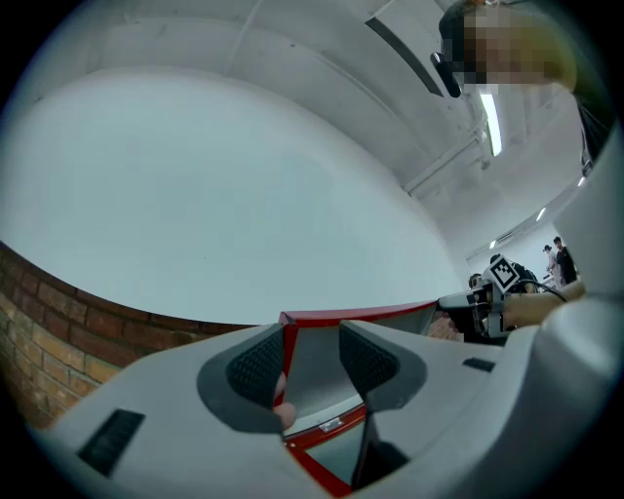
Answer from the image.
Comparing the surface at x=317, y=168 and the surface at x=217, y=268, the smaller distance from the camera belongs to the surface at x=217, y=268.
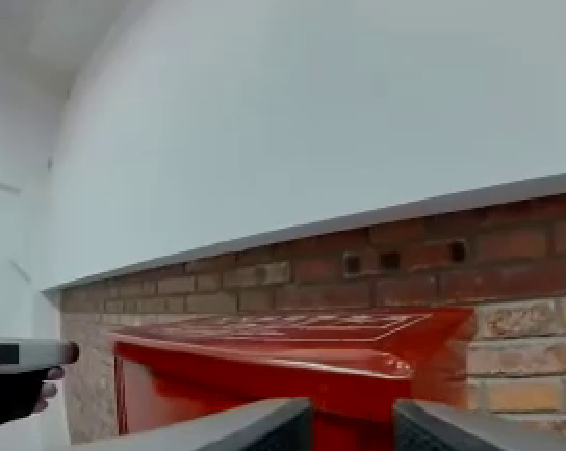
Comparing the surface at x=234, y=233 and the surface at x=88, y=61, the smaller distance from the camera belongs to the surface at x=234, y=233.
